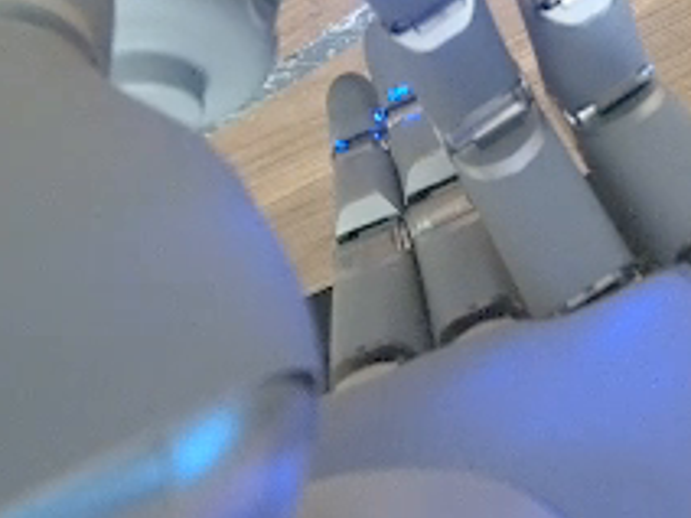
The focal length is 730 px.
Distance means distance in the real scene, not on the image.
Prompt: distance from pixel <265, 151> to pixel <288, 187>?
Response: It comes to 1.9 inches.

Prompt: Would you say pixel <226, 17> or pixel <304, 105> is farther from the camera?
Response: It would be pixel <304, 105>.

Prompt: Estimate the distance between the camera and pixel <265, 151>.
Response: Somewhere near 15.8 inches.

Prompt: For this photo, is pixel <288, 187> or pixel <242, 92> closer to the camera?
Response: The nearer one is pixel <242, 92>.

Prompt: For this image, determine the depth of pixel <291, 184>.
Response: 17.5 inches, roughly.

